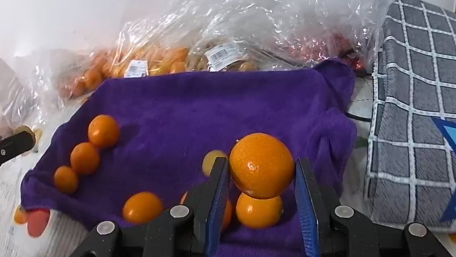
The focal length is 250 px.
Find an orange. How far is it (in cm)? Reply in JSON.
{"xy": [262, 166], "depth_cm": 10.6}
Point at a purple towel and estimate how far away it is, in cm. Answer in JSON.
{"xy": [171, 119], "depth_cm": 29.6}
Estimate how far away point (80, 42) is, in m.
0.468
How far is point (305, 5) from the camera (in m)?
0.293
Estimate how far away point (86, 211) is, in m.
0.159
